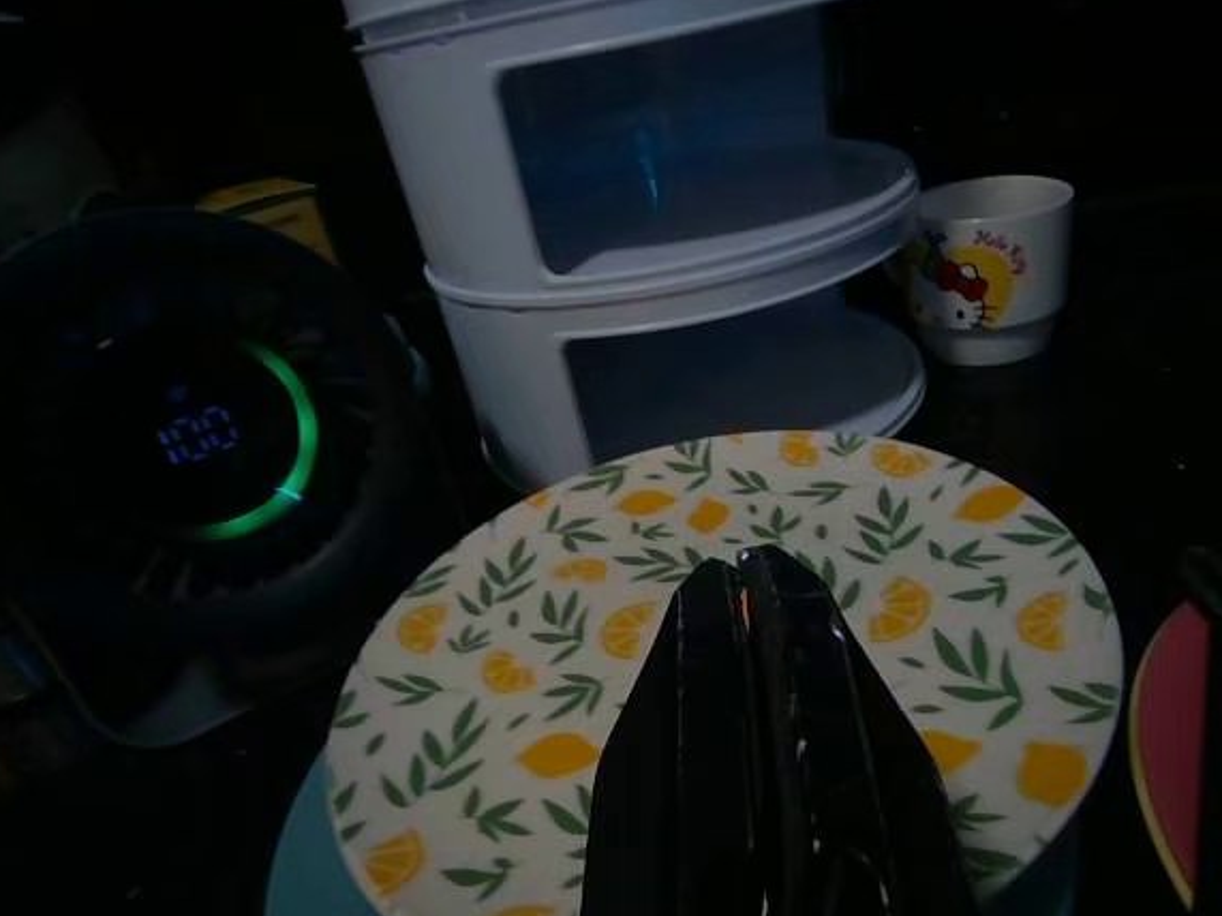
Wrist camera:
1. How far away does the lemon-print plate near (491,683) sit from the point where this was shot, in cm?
I'd estimate 23.0 cm.
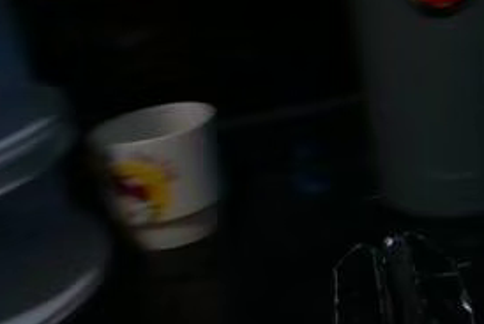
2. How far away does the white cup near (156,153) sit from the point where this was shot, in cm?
I'd estimate 45.7 cm.
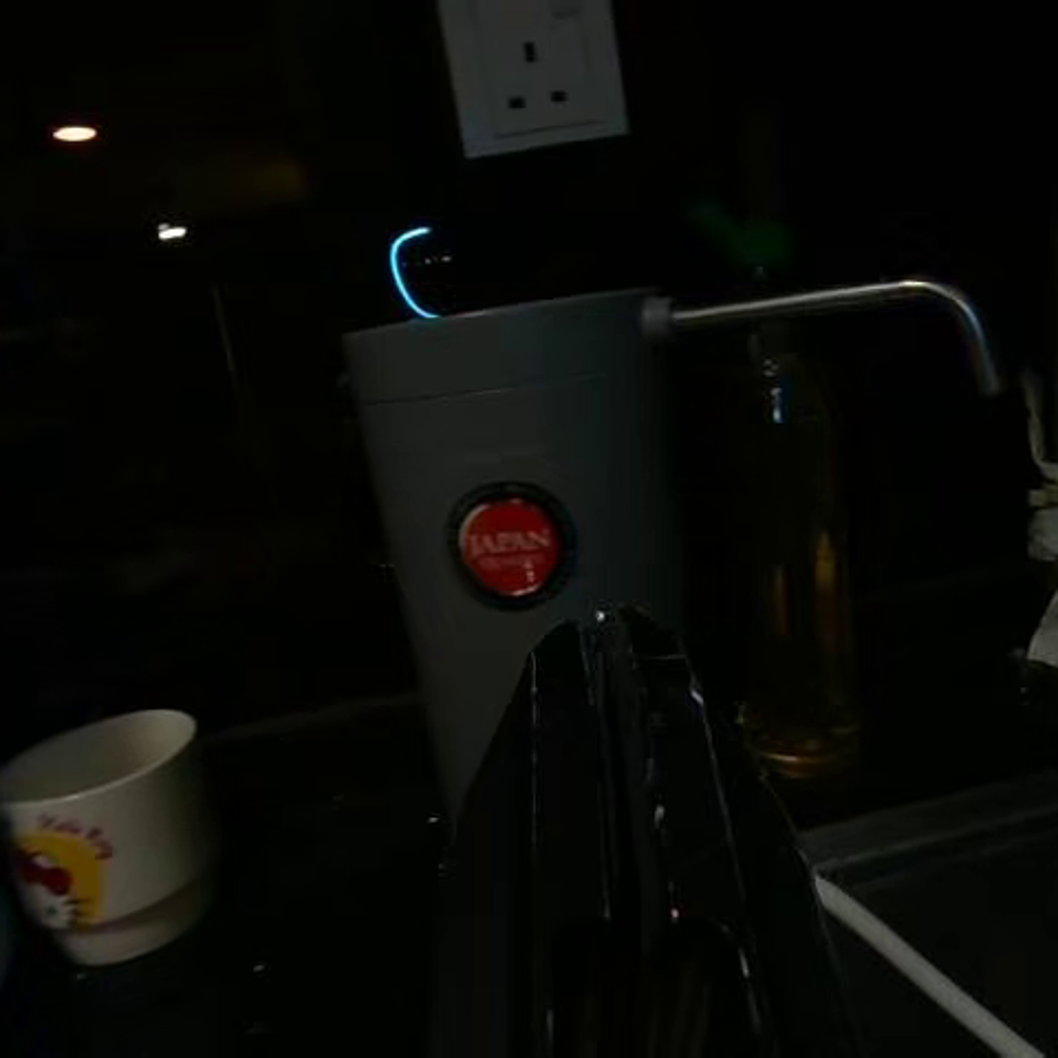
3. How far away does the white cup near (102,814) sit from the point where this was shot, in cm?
I'd estimate 35.6 cm.
